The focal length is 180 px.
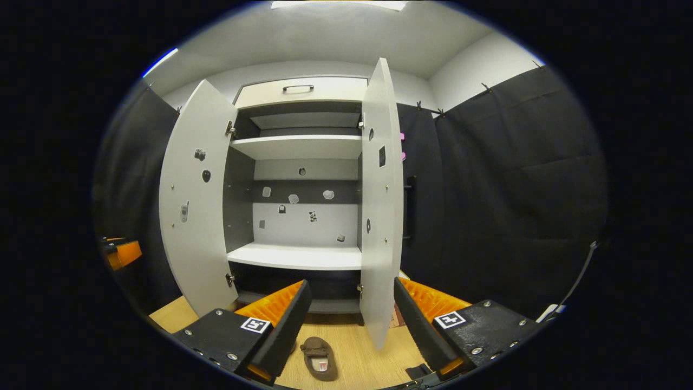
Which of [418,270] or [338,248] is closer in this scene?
[338,248]

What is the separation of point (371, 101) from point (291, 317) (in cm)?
52.1

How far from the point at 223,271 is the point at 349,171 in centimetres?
78.0

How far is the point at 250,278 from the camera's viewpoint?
2.148 ft

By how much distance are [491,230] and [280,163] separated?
1.229 meters

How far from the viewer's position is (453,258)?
90.5 centimetres

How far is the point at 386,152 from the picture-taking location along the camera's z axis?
0.295 metres

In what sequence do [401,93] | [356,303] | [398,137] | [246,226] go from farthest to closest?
[401,93] > [246,226] > [356,303] > [398,137]

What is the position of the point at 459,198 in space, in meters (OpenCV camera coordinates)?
(0.730, -0.007, 0.951)

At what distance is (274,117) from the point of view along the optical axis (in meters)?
0.681

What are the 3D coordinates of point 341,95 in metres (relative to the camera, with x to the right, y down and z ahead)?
(-0.021, -0.468, 0.569)

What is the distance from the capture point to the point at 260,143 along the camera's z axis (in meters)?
0.578

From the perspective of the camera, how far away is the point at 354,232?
2.833ft

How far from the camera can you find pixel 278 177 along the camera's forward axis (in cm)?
83.2

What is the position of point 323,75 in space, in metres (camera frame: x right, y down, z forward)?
(-0.106, -0.631, 0.580)

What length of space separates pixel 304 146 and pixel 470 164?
0.983 metres

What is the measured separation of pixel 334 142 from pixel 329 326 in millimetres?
843

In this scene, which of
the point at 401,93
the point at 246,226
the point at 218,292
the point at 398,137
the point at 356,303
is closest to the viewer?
the point at 398,137

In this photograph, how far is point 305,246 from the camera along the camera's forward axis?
78.3cm

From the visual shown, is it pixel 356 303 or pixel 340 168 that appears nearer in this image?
pixel 356 303

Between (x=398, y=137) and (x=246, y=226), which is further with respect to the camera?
(x=246, y=226)

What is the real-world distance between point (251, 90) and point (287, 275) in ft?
3.402

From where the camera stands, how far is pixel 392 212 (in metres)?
0.263
